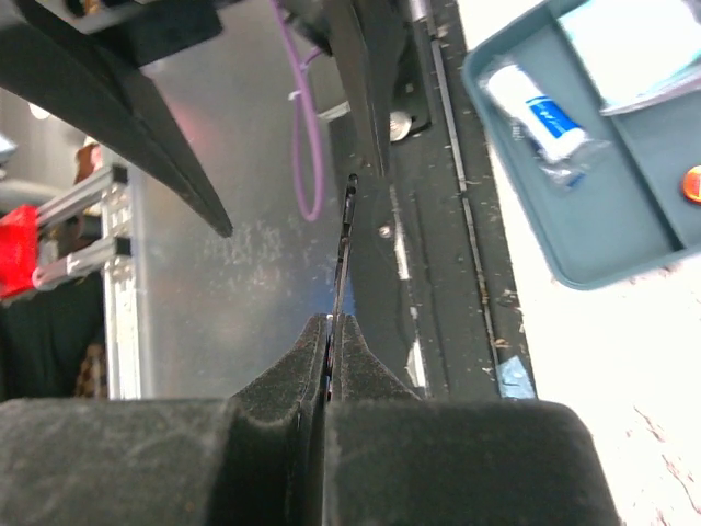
Between the spot at 285,214 and the small white tube at 537,104, the distance is 28.0 centimeters.
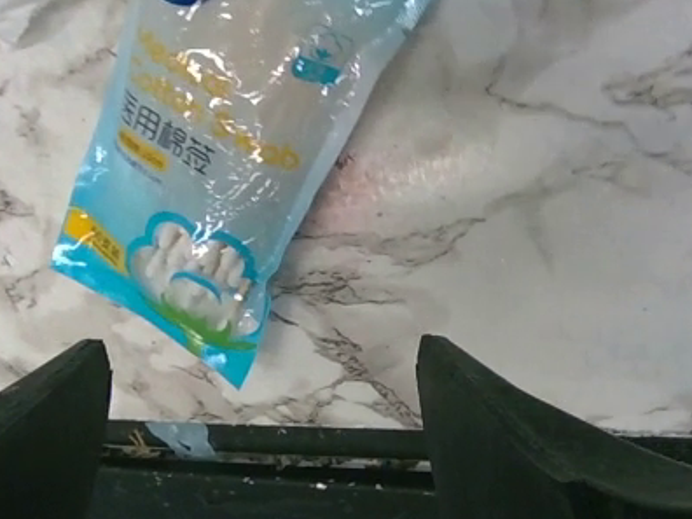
Between the blue pouch at 250,84 and the spot at 133,297, the distance is 10.5 centimeters.
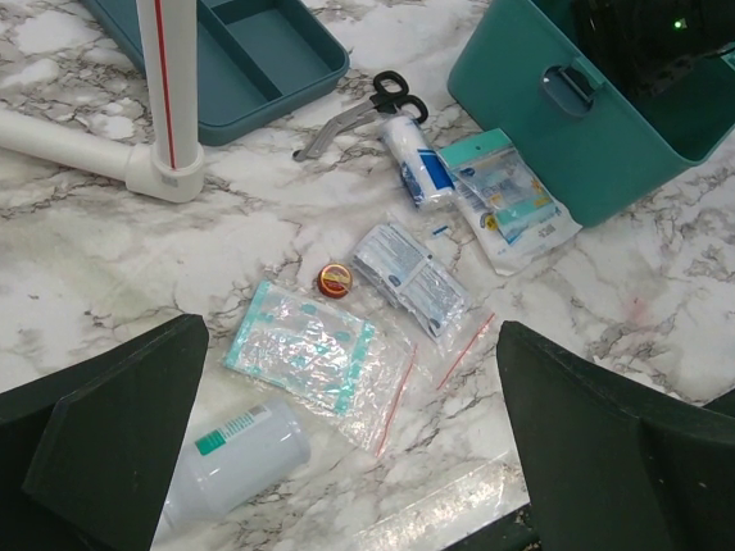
Between the flat blue-and-white packet at 508,197 and the spot at 563,450, the distance is 35.3 centimeters.
